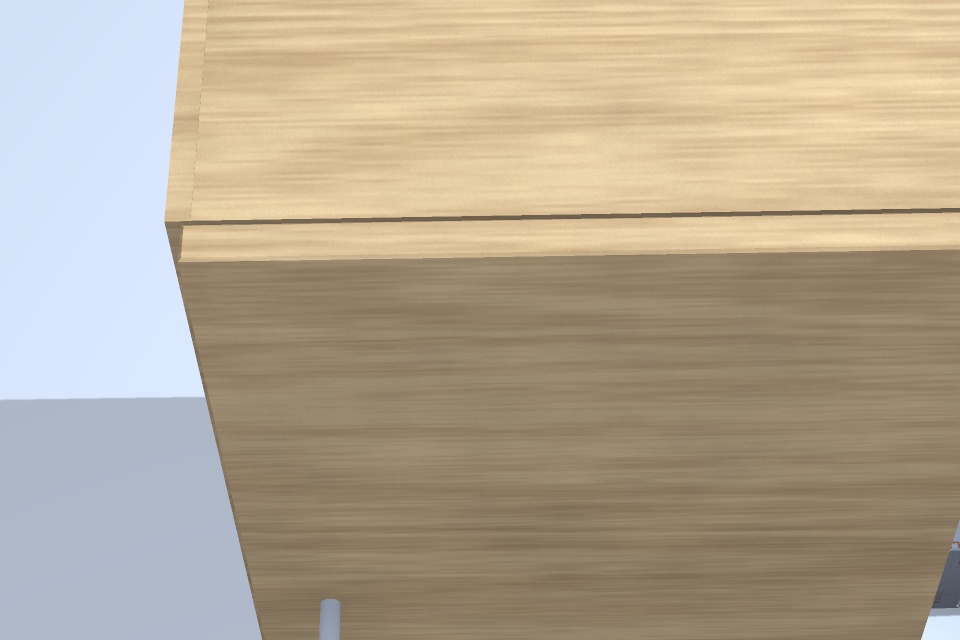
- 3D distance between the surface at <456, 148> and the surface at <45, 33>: 3 ft
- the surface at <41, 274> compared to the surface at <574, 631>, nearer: the surface at <574, 631>
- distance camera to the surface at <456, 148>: 2 ft
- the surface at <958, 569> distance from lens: 4 ft
